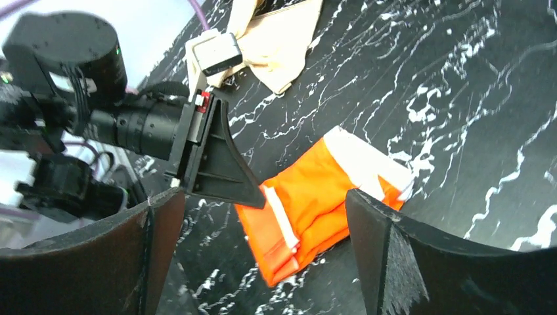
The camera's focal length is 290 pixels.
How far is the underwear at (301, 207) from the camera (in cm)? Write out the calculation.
Real size: about 16.2 cm
Edge pixels: (248, 241), (386, 156)
Size in the image = sqrt((386 - 248)^2 + (241 - 156)^2) = 162 px
Depth = focal length * real size / size in the image = 290 * 16.2 / 162 = 29.0 cm
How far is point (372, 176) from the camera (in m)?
0.256
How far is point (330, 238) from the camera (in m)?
0.258
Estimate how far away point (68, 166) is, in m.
0.383
